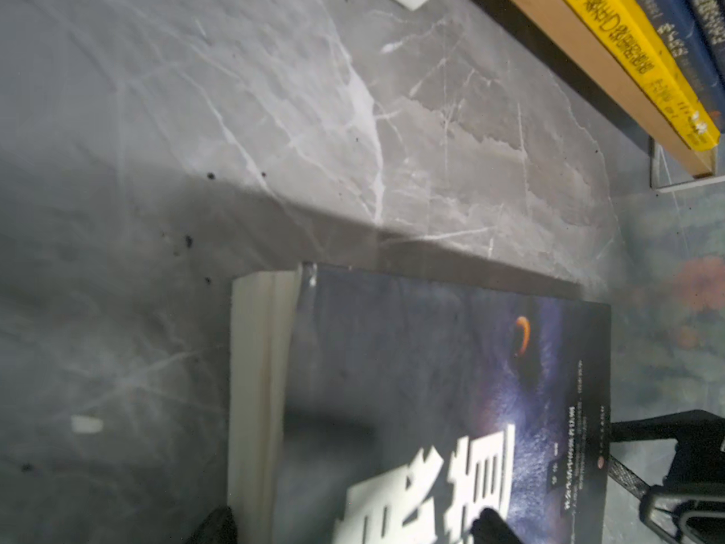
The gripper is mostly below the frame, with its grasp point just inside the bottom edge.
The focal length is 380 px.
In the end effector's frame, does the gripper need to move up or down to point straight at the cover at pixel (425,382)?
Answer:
up
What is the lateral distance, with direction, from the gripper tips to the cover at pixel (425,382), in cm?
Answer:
1.7 right
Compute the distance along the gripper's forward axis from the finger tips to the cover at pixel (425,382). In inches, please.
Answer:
0.9
